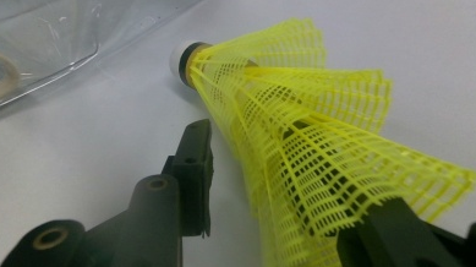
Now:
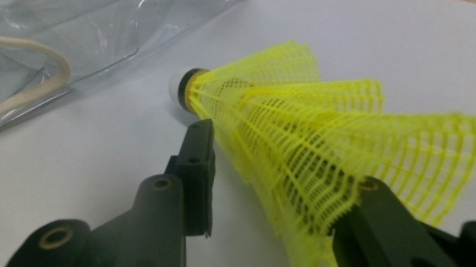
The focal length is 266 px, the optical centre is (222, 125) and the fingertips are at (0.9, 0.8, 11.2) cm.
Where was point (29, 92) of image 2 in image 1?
out of view
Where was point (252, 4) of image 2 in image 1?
out of view
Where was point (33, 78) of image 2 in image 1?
out of view
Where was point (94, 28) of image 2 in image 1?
[45, 25]
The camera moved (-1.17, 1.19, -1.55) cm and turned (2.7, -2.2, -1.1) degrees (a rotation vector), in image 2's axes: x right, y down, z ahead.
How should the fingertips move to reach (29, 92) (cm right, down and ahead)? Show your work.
Match in image 1: out of view, so can't triangulate
Depth ≈ 17.3 cm
Right of the camera ≈ -12.7 cm
Down from the camera ≈ -2.2 cm
Offset = (right, down, depth) - fingertips = (-12.7, -2.2, 17.3) - (0.9, 0.8, 11.2) = (-13.6, -3.0, 6.1) cm
If I closed now, would that point be between the fingertips? no
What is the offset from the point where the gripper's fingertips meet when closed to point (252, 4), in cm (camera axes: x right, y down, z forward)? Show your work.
Match in image 1: out of view, so can't triangulate
Depth ≈ 24.7 cm
Right of the camera = (x - centre x) * depth / focal length = (252 - 222) * 24.7 / 266 = 2.8 cm
Down from the camera = (y - centre y) * depth / focal length = (4 - 125) * 24.7 / 266 = -11.2 cm
Offset = (right, down, depth) - fingertips = (2.8, -11.2, 24.7) - (0.9, 0.8, 11.2) = (1.9, -12.0, 13.5) cm
If I closed now, would that point be between the fingertips? no
